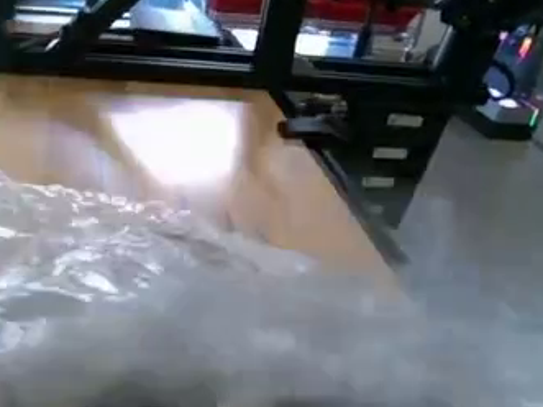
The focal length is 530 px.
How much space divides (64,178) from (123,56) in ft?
0.731

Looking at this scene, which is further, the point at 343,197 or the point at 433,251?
the point at 433,251

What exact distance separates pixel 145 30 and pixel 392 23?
1.962m

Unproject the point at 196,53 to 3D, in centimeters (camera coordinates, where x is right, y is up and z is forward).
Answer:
(-8.3, 16.1, 57.8)

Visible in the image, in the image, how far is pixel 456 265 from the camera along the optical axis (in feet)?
4.650

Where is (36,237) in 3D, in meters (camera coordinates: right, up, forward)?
(-0.128, -0.018, 0.276)

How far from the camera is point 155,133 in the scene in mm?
446

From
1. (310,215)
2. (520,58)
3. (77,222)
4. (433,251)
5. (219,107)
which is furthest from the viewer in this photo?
(520,58)

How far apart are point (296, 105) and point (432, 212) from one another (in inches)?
45.44

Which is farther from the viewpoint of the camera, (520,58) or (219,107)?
(520,58)

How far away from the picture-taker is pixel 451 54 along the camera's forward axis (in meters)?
0.631

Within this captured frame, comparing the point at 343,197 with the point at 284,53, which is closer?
the point at 343,197

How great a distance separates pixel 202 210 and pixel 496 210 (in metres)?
1.524

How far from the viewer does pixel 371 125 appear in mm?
611

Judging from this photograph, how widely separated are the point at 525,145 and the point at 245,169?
2047 millimetres

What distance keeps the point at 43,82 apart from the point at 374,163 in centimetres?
37.1

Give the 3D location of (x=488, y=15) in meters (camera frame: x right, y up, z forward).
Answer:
(0.219, 0.192, 0.594)

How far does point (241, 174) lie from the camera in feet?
1.362

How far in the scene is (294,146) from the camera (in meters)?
0.472

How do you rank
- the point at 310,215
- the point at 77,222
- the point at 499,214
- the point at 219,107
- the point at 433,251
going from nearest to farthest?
the point at 77,222 → the point at 310,215 → the point at 219,107 → the point at 433,251 → the point at 499,214

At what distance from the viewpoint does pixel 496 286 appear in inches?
54.30

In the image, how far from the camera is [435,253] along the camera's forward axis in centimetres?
144.0

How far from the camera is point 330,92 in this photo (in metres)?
0.594
